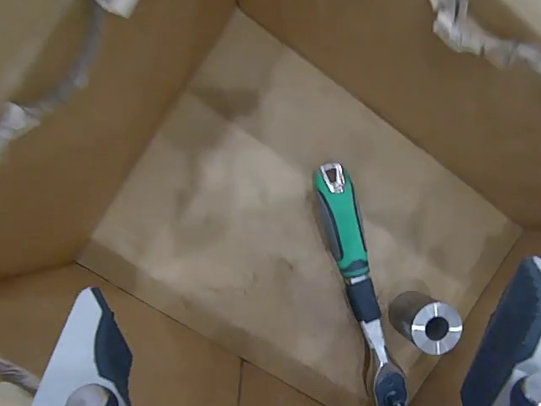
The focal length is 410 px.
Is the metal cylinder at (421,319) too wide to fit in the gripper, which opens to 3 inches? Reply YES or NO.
NO
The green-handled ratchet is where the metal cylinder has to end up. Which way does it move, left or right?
left
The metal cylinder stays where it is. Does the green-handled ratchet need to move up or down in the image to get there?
down
